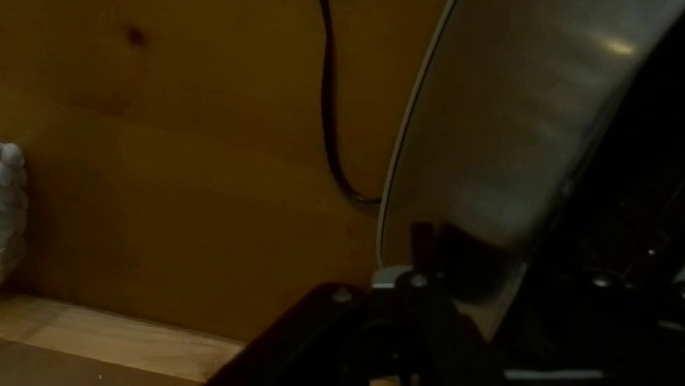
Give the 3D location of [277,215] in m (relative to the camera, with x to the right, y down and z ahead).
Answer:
(-0.042, 0.015, 0.348)

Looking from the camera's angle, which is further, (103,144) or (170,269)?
(170,269)

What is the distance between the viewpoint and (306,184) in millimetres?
336

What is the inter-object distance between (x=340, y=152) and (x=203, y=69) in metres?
0.094

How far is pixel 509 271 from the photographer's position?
0.143m

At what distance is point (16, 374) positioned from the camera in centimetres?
33.7

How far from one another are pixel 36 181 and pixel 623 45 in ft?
1.180

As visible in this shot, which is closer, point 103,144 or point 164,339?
point 103,144

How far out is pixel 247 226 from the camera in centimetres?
35.4

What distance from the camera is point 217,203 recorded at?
350mm

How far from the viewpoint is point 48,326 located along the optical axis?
1.223 ft

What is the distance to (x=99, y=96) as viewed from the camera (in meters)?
0.330

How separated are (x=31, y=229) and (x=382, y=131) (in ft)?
0.820

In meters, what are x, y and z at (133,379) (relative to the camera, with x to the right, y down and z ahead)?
(-0.132, 0.119, 0.348)

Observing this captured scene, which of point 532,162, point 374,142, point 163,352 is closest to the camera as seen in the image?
point 532,162

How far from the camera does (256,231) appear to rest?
0.355 m

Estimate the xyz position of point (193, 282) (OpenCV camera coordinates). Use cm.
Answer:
(-10.4, 6.3, 37.8)

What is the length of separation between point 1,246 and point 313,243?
0.196 m

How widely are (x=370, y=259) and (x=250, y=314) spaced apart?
0.099 m

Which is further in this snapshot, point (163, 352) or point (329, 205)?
point (163, 352)

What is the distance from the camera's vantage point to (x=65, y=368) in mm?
346

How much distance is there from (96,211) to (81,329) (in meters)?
0.084

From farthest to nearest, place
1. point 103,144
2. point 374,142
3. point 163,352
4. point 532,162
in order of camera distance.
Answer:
1. point 163,352
2. point 103,144
3. point 374,142
4. point 532,162
